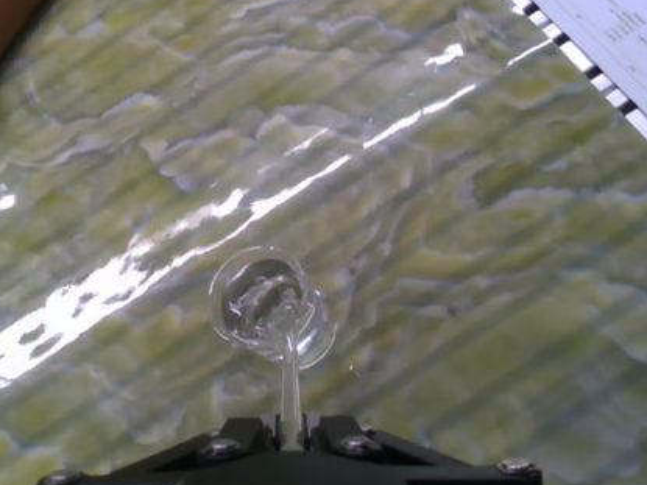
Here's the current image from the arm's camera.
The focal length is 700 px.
Q: distance between the spot at column 44, row 463 and the spot at column 583, row 42, in inches?
Answer: 21.3 in
Distance between the spot at column 315, row 272 and the spot at column 0, row 226 please
[inches]
Answer: 12.3 in
Going by depth from the camera, is the spot at column 0, row 226 the nearer one relative to the spot at column 315, row 272?
Answer: no
